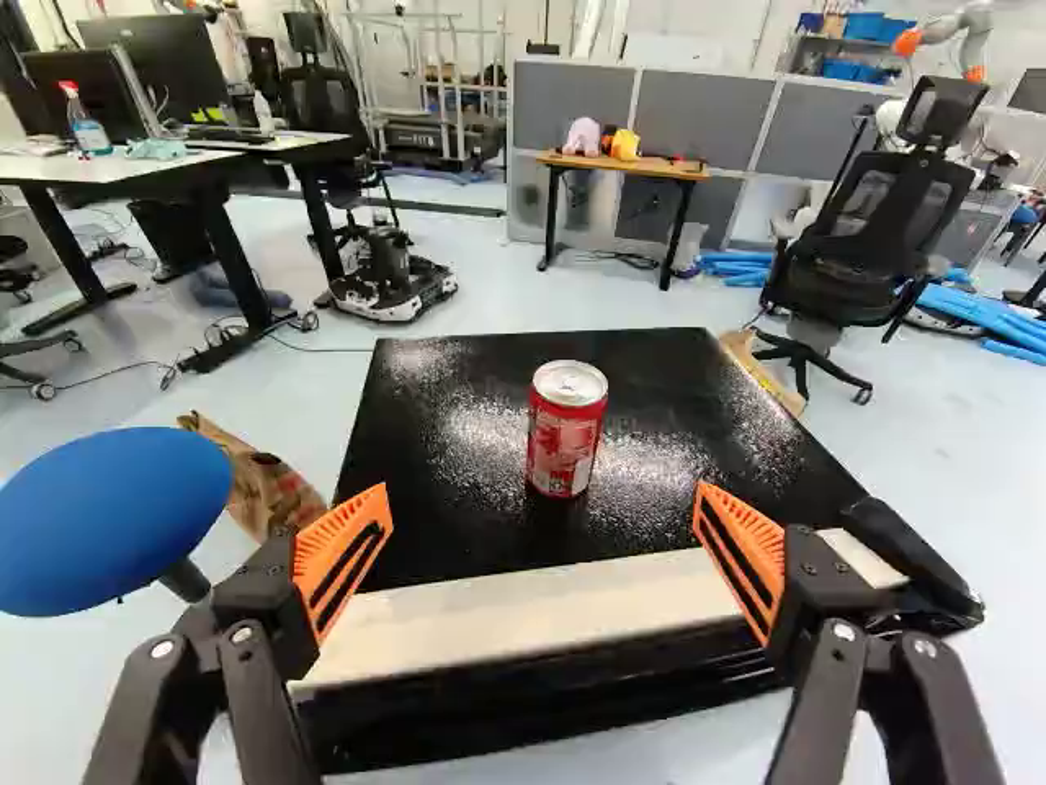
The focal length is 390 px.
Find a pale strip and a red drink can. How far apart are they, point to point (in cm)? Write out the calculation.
Pale strip: at (523, 615), depth ≈ 25.6 cm
Red drink can: at (567, 439), depth ≈ 29.0 cm
Offset across the image ≈ 11.7 cm
Depth offset = 29.0 - 25.6 = 3.4 cm
Total distance = √(offset across the image² + depth offset²) = √(11.7² + 3.4²) = 12.2 cm
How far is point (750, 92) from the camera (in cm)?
234.7
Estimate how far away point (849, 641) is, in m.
0.102
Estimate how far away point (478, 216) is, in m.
3.822
